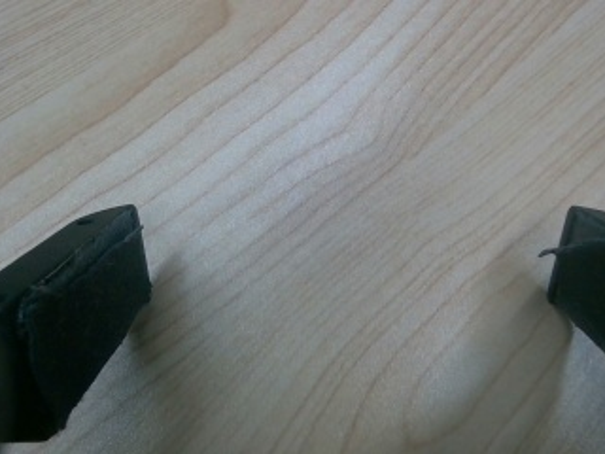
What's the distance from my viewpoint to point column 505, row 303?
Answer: 3.7 inches
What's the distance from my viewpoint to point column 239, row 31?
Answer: 5.1 inches
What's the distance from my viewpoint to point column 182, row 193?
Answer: 4.2 inches
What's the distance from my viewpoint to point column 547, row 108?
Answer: 4.5 inches
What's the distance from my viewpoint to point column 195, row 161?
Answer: 4.4 inches
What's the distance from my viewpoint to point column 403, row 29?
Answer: 5.1 inches
